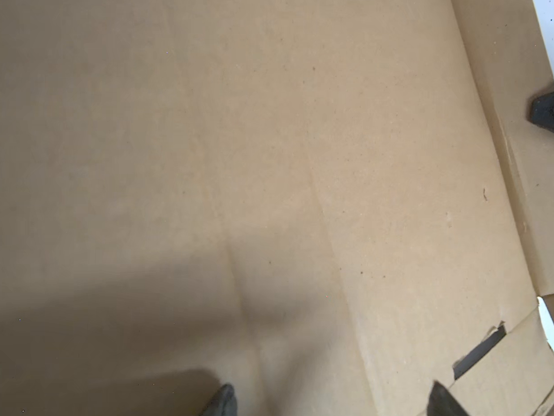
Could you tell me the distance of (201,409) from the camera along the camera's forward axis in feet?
0.31

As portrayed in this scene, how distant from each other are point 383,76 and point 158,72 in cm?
11.6

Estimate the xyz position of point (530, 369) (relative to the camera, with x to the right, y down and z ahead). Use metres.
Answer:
(0.177, 0.105, 0.178)

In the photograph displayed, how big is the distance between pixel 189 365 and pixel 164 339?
0.01 meters

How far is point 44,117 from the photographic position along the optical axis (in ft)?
0.31

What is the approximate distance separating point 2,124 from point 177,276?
5.5 cm

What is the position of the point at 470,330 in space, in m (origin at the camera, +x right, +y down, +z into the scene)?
(0.113, 0.066, 0.157)

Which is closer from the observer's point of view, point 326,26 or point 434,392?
point 434,392

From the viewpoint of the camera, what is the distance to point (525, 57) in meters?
0.19

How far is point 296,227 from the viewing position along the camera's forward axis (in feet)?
0.40

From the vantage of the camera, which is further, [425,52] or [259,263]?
[425,52]

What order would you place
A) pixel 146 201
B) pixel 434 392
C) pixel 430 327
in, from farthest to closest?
pixel 430 327 > pixel 146 201 > pixel 434 392

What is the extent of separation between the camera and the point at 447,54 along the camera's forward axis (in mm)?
204

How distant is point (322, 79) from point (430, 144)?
8.0 centimetres

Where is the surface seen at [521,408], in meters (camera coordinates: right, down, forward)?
(0.158, 0.121, 0.165)

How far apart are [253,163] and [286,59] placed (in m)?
0.05

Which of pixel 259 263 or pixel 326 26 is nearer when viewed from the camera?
pixel 259 263

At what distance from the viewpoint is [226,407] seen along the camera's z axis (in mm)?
87

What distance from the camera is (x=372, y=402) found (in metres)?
0.12

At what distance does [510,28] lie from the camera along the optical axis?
0.640 feet

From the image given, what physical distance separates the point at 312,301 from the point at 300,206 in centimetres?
3.6

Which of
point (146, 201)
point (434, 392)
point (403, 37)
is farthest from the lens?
point (403, 37)

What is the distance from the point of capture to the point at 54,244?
3.52 inches
